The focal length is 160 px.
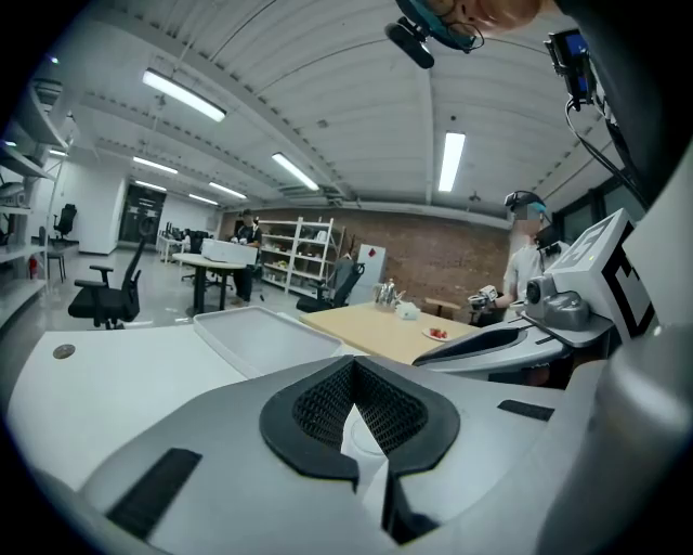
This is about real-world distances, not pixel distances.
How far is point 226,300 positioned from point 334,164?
3160 mm

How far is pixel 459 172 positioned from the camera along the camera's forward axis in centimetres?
209.7

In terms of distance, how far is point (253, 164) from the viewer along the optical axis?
3.018 meters

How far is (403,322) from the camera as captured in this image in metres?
0.947

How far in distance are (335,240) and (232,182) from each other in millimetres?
3800

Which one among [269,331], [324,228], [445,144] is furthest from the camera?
[324,228]

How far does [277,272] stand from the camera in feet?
14.576

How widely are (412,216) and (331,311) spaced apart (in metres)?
3.394

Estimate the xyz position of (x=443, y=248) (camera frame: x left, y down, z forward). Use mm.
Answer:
(-1981, -581, 3226)

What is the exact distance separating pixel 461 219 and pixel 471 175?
108.1 cm

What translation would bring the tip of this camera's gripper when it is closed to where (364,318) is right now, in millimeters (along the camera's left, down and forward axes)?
(-67, 183, 787)

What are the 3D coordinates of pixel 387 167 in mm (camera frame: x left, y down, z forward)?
(-641, -1922, 2567)

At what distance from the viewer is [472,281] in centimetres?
296.6

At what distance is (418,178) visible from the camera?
2.625m

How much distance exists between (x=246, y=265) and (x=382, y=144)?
259.0 centimetres

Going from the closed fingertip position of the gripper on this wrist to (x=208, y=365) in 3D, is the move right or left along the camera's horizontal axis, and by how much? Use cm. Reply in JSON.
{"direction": "left", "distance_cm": 30.6}

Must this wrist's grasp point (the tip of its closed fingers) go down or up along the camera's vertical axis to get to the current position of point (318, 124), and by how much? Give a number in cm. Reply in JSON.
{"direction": "up", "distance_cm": 215.0}

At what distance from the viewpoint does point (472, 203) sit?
2.810 metres

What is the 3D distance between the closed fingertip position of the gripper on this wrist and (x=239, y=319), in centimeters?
52.2

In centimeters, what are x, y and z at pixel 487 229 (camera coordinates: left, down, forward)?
(-291.7, -99.5, 283.6)

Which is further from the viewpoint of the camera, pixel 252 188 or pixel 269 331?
pixel 252 188

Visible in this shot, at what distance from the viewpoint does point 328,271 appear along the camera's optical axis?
13.525 ft

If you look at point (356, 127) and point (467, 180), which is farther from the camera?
point (467, 180)

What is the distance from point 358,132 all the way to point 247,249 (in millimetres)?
2236

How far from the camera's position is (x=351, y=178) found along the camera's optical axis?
322.1 cm

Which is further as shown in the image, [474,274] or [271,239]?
[271,239]

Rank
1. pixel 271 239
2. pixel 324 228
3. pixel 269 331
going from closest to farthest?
pixel 269 331 → pixel 324 228 → pixel 271 239
